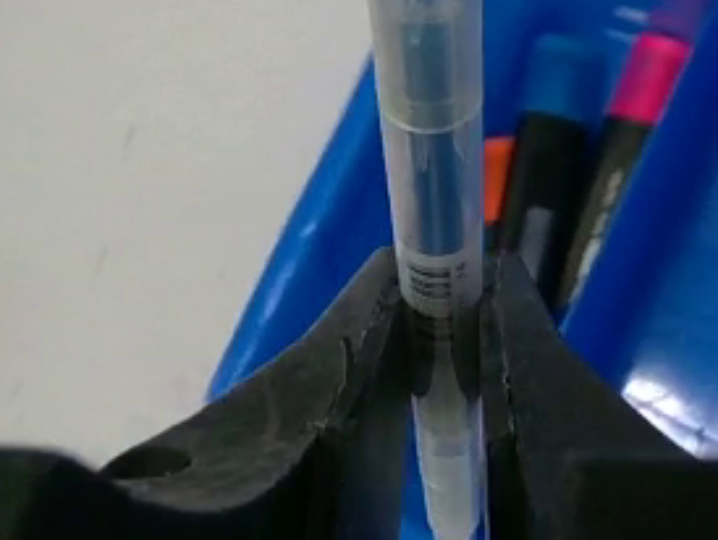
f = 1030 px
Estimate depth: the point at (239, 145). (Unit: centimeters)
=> 45.1 cm
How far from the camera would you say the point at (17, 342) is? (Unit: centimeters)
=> 48.5 cm
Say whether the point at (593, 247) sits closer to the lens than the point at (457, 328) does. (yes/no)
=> no
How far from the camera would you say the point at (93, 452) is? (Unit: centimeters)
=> 45.7 cm
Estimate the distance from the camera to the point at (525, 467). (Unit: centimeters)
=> 7.5 cm
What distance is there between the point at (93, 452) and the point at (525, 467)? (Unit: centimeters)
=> 40.5 cm
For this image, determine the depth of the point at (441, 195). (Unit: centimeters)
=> 11.0 cm
